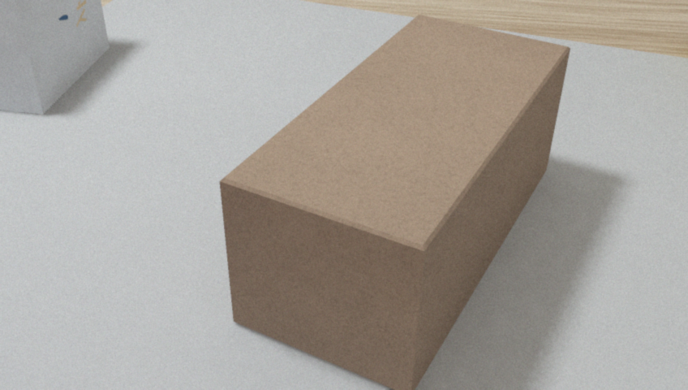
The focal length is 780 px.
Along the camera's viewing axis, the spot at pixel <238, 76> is 33.4 cm out.
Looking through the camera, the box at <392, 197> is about 18.0 cm away.
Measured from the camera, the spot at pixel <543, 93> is 23.2 cm away.
